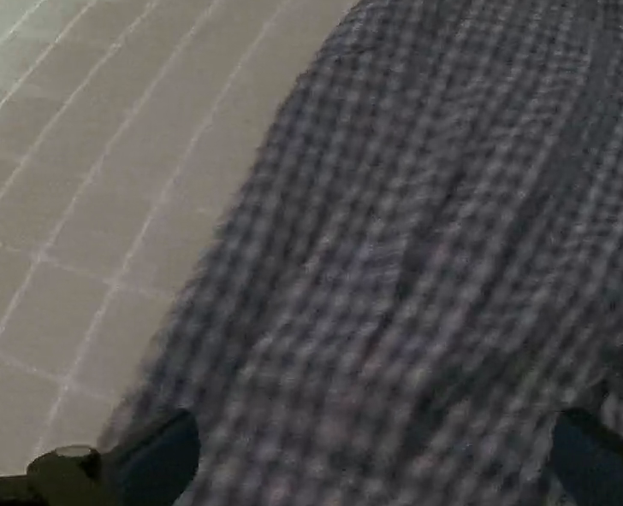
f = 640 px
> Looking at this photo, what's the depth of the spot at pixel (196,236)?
about 267 millimeters
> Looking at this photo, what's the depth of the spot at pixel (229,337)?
about 220 millimeters
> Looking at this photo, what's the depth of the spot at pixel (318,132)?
about 277 millimeters
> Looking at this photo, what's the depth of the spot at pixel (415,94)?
about 295 millimeters
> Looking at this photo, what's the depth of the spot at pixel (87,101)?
about 303 millimeters
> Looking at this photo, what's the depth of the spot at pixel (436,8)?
about 336 millimeters
